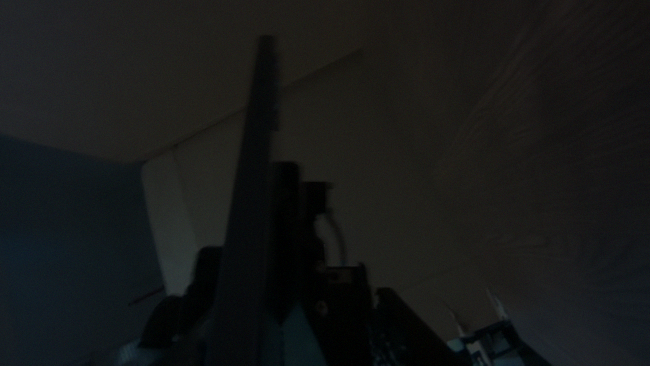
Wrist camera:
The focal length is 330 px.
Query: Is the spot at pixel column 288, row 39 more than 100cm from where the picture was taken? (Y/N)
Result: N
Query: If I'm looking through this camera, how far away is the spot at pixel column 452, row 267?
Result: 82.3cm
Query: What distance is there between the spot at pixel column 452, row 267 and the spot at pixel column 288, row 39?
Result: 67.5cm
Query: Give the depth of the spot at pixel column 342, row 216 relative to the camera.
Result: 89.5cm
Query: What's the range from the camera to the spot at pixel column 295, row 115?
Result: 95.5cm
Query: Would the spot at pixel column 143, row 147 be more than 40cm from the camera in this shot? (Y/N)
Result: Y
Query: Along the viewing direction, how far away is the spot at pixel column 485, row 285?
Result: 80.1cm
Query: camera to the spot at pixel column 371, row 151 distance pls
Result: 90.0cm
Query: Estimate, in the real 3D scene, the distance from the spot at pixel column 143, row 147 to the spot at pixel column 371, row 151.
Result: 63.7cm
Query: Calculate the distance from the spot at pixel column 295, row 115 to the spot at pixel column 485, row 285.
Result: 67.1cm
